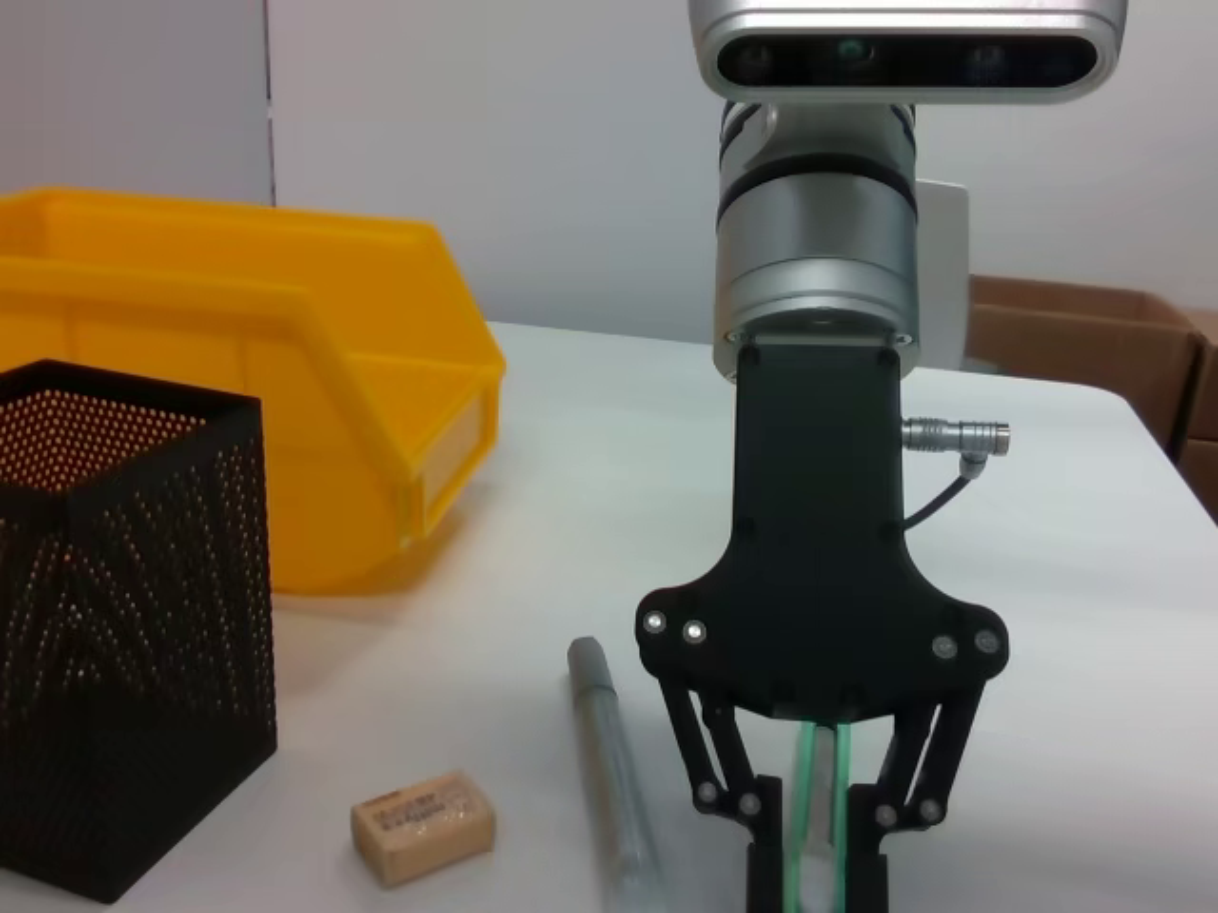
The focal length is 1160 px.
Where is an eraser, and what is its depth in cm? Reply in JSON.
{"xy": [423, 828], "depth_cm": 30.0}
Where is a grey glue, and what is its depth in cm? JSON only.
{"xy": [609, 780], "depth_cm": 32.4}
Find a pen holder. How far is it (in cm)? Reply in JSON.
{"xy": [115, 609], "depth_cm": 26.8}
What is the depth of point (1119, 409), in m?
0.719
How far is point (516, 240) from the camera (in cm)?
88.0
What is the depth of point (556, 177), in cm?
86.4
